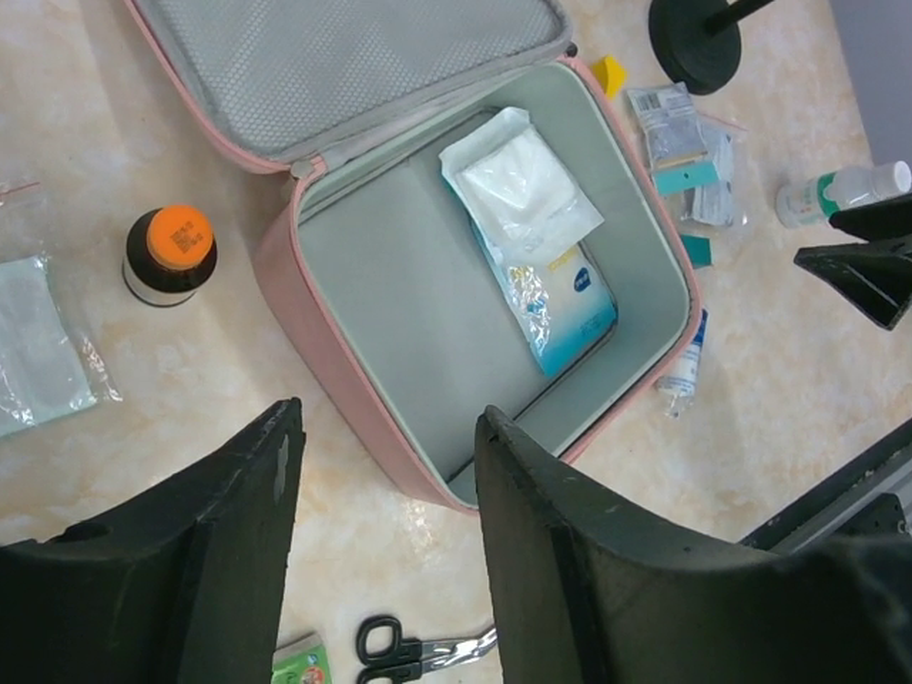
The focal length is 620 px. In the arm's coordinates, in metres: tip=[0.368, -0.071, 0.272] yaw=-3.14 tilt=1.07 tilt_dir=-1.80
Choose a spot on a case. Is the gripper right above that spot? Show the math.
Case: at (334, 89)
Spot straight below the gripper: (225, 430)
Gap right in the picture: about 0.040 m
Gap up in the picture: about 0.192 m
Picture right, in the arm's axes = (cos(yaw), sin(yaw)) = (cos(-3.14), sin(-3.14)) = (-1.000, -0.002)
Picture up, in the arm's axes = (-sin(yaw), cos(yaw)) = (0.002, -1.000)
Move = gap right * picture right + gap up * picture up = 0.040 * (-1.000, -0.002) + 0.192 * (0.002, -1.000) = (-0.040, -0.192) m
Target = tip + move = (0.368, -0.071) + (-0.040, -0.192) = (0.328, -0.263) m
Distance to move = sqrt((-0.040)^2 + (-0.192)^2) = 0.196 m
Lined up (within 0.02 m)? 0.196 >= 0.02, so no
